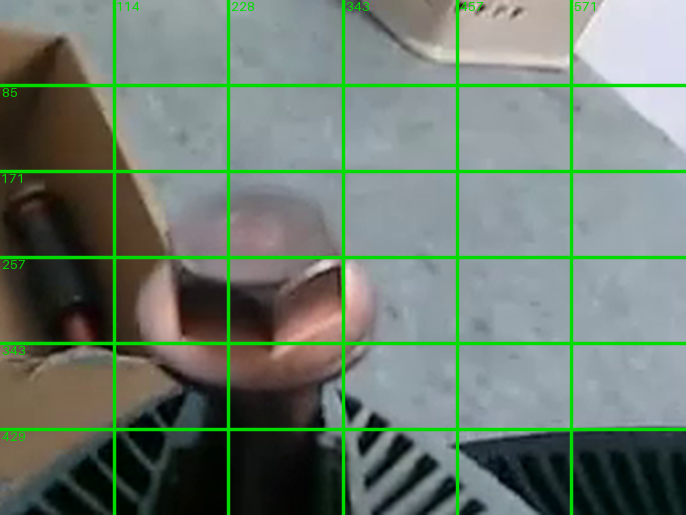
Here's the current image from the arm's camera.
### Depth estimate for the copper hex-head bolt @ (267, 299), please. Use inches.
Approx. 4.0 inches.

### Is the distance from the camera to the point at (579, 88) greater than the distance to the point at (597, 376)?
Yes.

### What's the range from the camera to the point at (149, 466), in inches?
Approx. 4.6 inches.

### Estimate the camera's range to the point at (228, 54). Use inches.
Approx. 22.7 inches.

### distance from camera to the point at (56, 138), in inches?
Approx. 16.0 inches.

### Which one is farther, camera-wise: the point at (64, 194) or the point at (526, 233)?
The point at (526, 233).

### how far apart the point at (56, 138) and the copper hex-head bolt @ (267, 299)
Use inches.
Approx. 12.7 inches.

